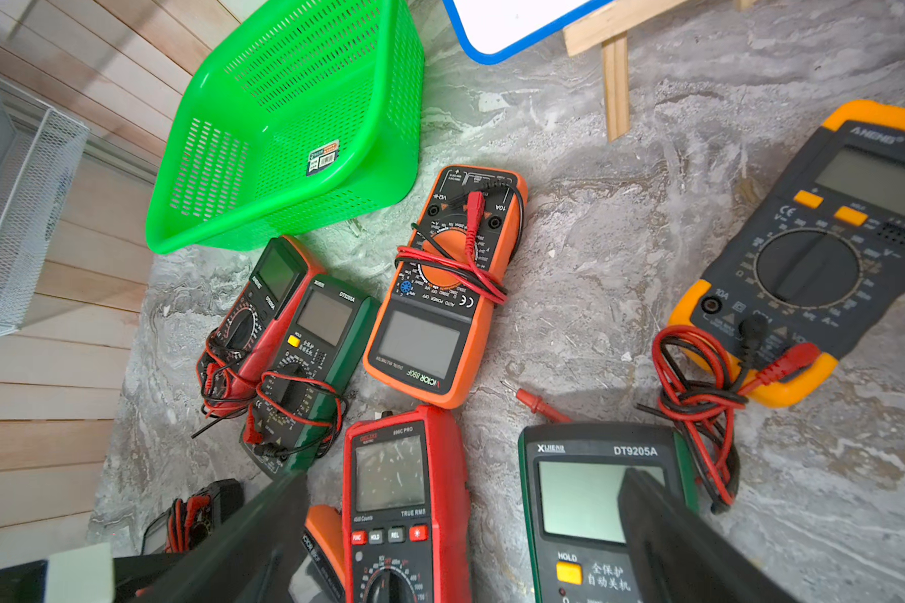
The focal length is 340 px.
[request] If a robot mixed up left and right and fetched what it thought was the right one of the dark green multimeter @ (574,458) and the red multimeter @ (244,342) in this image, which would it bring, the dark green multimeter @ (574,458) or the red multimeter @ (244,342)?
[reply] the red multimeter
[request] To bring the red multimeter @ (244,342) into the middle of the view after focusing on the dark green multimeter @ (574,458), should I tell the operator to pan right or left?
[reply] left
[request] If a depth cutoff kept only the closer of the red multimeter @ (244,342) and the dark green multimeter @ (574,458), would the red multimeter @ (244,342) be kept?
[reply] no
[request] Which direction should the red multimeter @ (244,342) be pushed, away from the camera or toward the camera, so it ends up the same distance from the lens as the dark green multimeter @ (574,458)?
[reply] toward the camera
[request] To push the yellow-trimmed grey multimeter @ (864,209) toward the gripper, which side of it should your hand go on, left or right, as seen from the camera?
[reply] right
